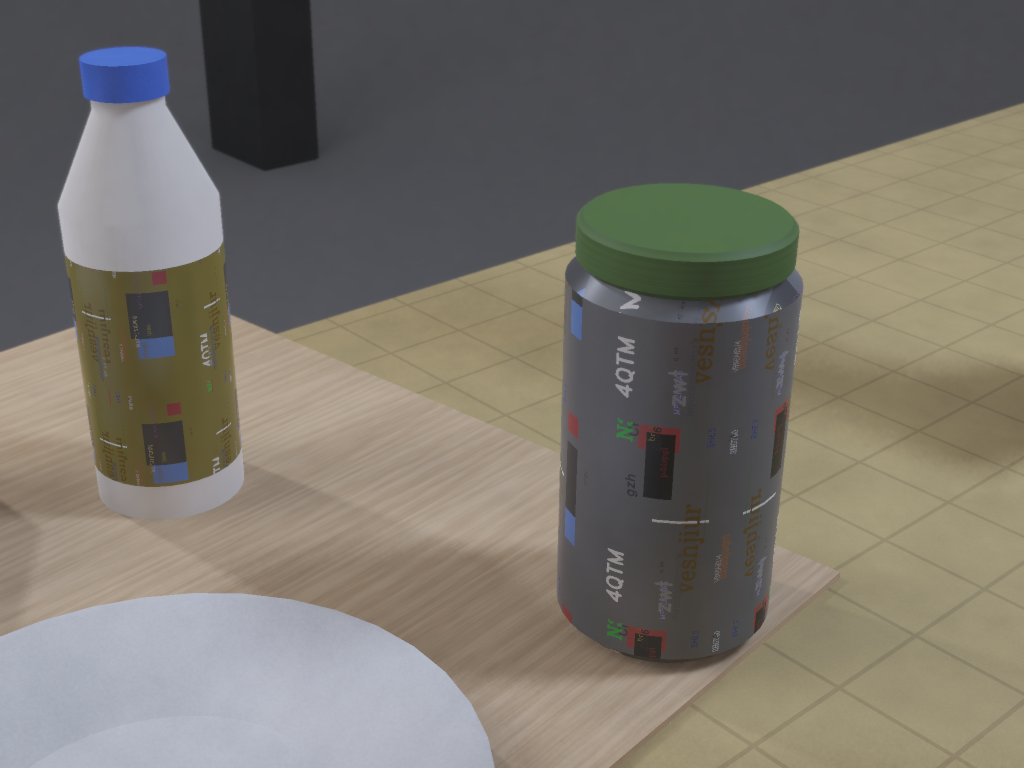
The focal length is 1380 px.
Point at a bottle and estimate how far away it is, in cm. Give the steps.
Location: (149, 298)
Endpoints: (117, 48), (182, 516)
Size in pixels = √((182 − 117)² + (516 − 48)²) = 472 px
True size ≈ 18.0 cm
Depth = focal length × true size ÷ size in pixels = 1380 × 18.0 ÷ 472 = 52.6 cm
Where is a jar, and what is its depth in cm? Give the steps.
Location: (675, 416)
Endpoints: (667, 662), (688, 184)
Size in pixels = √((688 − 667)² + (662 − 184)²) = 478 px
True size ≈ 15.7 cm
Depth = focal length × true size ÷ size in pixels = 1380 × 15.7 ÷ 478 = 45.3 cm
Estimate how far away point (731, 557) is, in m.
0.444
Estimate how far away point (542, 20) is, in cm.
433.6
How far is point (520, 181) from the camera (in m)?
2.874
